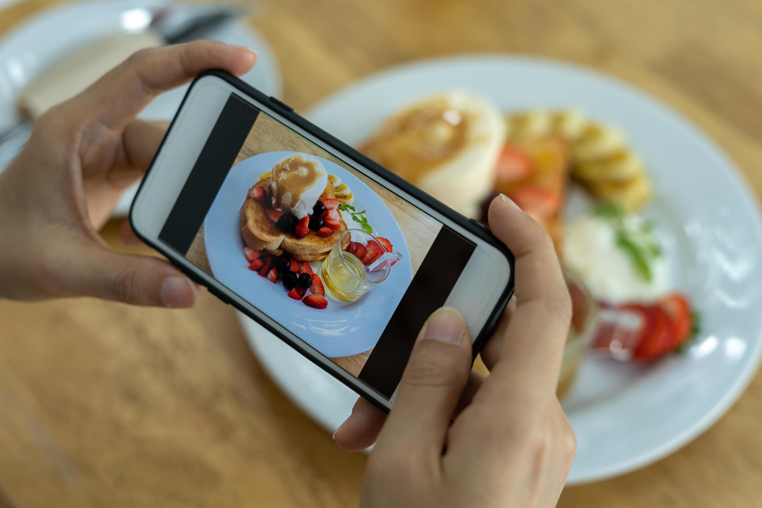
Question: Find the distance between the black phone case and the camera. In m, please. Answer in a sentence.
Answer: The depth is 0.245 m.

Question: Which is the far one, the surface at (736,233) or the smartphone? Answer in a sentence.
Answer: The surface at (736,233) is further away.

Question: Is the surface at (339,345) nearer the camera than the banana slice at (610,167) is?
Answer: yes

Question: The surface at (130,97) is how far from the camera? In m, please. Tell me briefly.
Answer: Somewhere near 0.284 m.

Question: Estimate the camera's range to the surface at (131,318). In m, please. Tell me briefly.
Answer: 0.368 m.

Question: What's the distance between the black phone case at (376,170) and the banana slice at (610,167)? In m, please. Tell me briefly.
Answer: About 0.234 m, straight-line.

